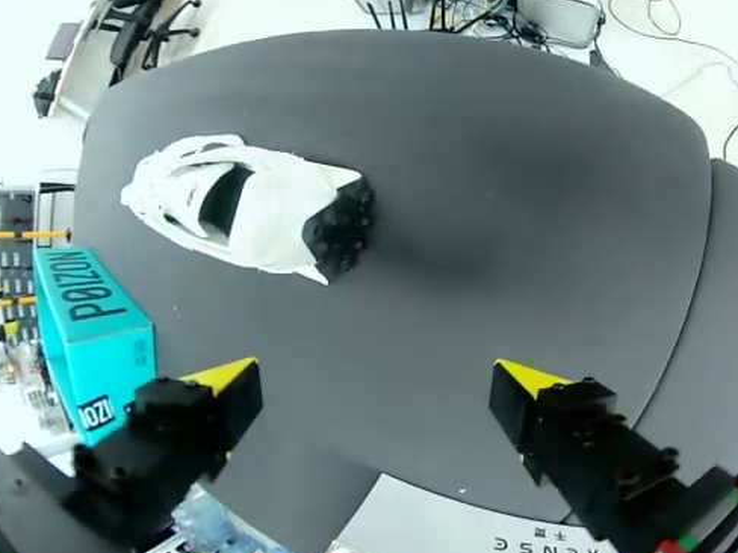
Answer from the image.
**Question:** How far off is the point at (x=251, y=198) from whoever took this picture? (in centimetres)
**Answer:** 15.1 centimetres.

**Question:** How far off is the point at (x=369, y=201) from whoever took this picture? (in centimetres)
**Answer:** 24.6 centimetres.

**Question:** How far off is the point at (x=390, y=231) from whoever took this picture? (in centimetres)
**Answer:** 24.3 centimetres.

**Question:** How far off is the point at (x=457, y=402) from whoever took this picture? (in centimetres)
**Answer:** 23.5 centimetres.

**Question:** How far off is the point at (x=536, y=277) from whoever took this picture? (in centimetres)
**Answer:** 20.4 centimetres.

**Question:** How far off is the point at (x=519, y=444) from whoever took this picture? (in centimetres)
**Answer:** 8.0 centimetres.

